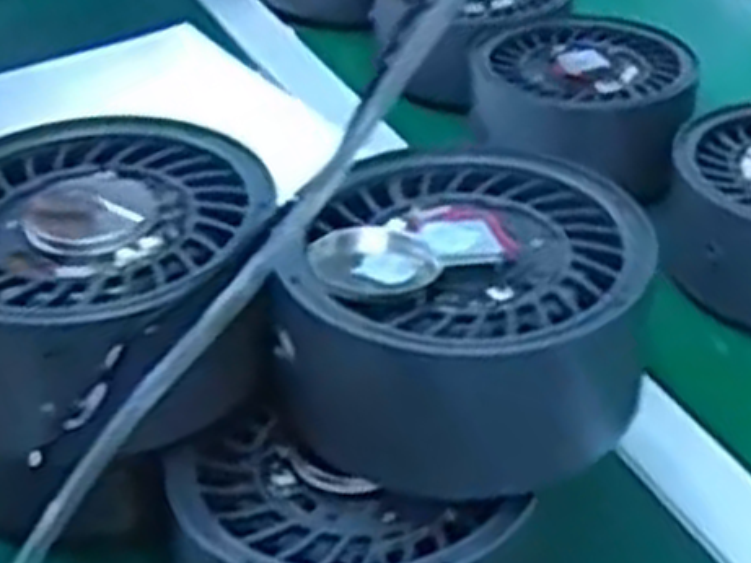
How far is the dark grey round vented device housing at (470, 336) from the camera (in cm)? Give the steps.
Edges: (270, 313), (648, 313)
Physical size: about 14.3 cm
Apparent size = 648 - 270 = 378 px
Focal length: about 1300 px
Distance from the camera = focal length * physical size / apparent size = 1300 * 14.3 / 378 = 49.2 cm
